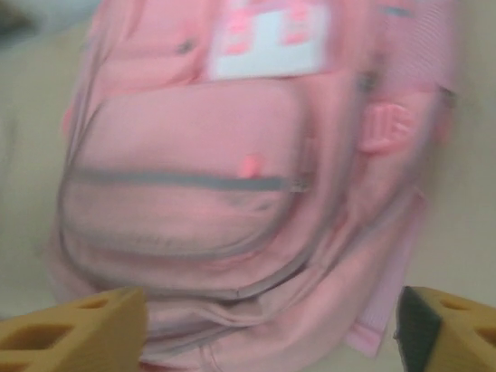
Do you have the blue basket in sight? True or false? False
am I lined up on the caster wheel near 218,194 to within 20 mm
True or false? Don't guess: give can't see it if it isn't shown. can't see it
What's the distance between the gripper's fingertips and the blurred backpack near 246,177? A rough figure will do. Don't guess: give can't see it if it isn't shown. 159 mm
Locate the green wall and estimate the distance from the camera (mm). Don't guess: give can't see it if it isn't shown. can't see it
